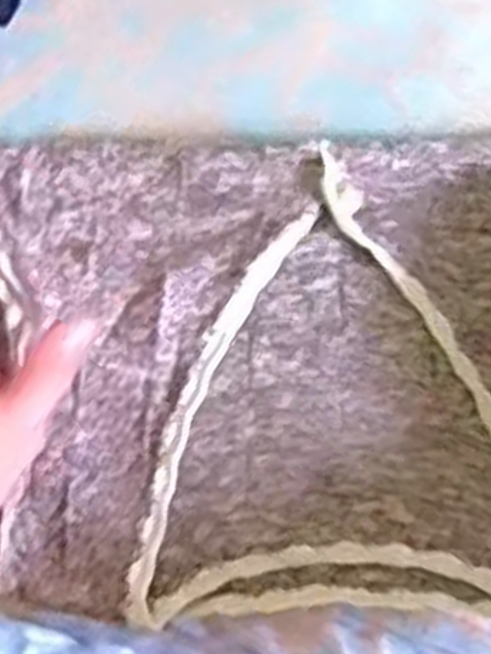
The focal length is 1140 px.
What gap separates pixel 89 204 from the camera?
0.57m

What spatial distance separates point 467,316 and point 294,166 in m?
0.11

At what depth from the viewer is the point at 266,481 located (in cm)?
52.6

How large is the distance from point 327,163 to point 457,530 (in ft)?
0.61

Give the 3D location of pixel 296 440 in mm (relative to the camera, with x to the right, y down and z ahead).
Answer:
(24, 53, 530)

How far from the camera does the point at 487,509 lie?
0.52 m

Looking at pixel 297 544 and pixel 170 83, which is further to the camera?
pixel 170 83

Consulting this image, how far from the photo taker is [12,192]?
576 millimetres

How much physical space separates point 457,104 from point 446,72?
0.02 meters

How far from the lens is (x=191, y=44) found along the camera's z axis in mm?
614

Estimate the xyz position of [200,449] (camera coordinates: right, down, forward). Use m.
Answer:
(-0.021, 0.058, 0.534)

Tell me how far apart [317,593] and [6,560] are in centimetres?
14.7

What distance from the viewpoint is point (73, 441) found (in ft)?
1.77

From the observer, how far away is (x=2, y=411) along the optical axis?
47.8 centimetres

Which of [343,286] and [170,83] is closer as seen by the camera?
[343,286]

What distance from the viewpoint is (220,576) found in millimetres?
522

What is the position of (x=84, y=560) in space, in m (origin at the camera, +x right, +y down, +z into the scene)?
(-0.075, 0.110, 0.529)

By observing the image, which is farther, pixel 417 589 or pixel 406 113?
pixel 406 113

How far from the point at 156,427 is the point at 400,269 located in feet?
0.46

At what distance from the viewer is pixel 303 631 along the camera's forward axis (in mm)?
544

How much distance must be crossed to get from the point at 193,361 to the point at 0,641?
23.7cm
